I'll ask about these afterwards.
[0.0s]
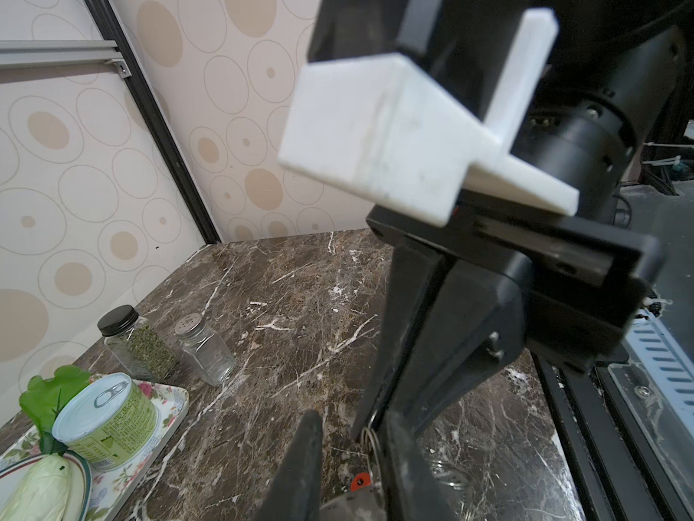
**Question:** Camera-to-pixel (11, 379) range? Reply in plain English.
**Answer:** Judging by eye, pixel (11, 379) is 18.3 inches from the camera.

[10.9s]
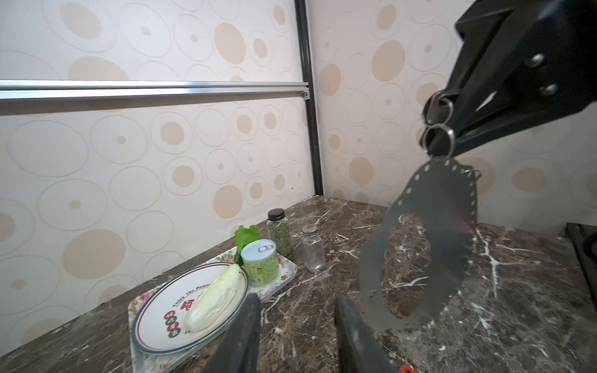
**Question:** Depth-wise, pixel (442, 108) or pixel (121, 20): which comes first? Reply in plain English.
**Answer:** Of pixel (442, 108) and pixel (121, 20), the camera is closer to pixel (442, 108).

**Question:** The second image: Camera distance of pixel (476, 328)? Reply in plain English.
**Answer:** The range from the camera to pixel (476, 328) is 11.6 inches.

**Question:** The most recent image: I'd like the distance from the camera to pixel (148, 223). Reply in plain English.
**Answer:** From where the picture was taken, pixel (148, 223) is about 21.4 inches away.

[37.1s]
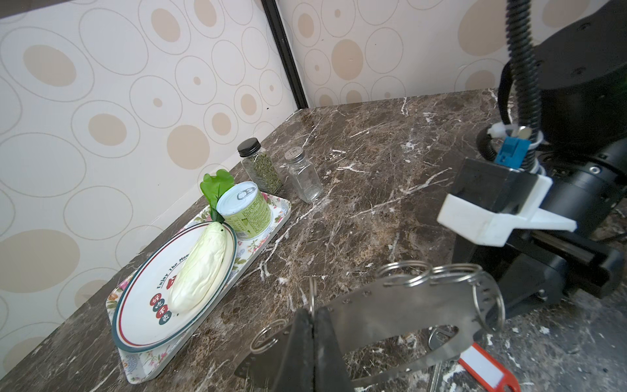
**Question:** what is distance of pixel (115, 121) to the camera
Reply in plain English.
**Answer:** The camera is separated from pixel (115, 121) by 17.6 inches.

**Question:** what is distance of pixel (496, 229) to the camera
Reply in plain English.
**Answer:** Pixel (496, 229) lies at roughly 4.9 inches from the camera.

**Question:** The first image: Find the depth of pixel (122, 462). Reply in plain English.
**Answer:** The estimated depth of pixel (122, 462) from the camera is 12.7 inches.

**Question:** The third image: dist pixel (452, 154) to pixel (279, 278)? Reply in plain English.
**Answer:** The actual distance between pixel (452, 154) and pixel (279, 278) is close to 13.1 inches.

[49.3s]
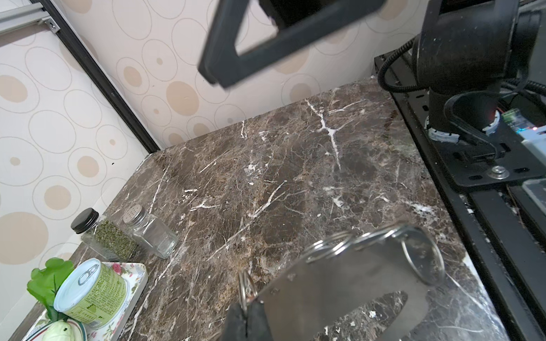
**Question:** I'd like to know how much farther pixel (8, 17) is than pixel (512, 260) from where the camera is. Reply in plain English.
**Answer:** From the camera, pixel (8, 17) is more distant than pixel (512, 260) by 10.1 inches.

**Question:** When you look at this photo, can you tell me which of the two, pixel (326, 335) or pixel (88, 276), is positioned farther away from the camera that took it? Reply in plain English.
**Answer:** Of the pair pixel (326, 335) and pixel (88, 276), the one farther out is pixel (88, 276).

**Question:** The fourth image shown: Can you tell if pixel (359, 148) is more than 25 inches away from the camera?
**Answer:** No

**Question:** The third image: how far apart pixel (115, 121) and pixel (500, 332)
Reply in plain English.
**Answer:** As the crow flies, pixel (115, 121) to pixel (500, 332) is 26.4 inches.

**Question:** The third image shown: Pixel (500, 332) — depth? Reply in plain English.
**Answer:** The distance from the camera to pixel (500, 332) is 7.4 inches.

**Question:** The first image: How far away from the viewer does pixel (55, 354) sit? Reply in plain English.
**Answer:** The camera's distance to pixel (55, 354) comes out to 20.4 inches.

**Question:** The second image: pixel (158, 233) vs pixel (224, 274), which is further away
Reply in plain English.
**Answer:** Of pixel (158, 233) and pixel (224, 274), the one sitting further away is pixel (158, 233).

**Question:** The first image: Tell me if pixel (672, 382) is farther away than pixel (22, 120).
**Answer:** No

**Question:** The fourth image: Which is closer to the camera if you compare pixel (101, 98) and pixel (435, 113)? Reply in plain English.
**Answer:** Of pixel (101, 98) and pixel (435, 113), nearest the camera position is pixel (435, 113).

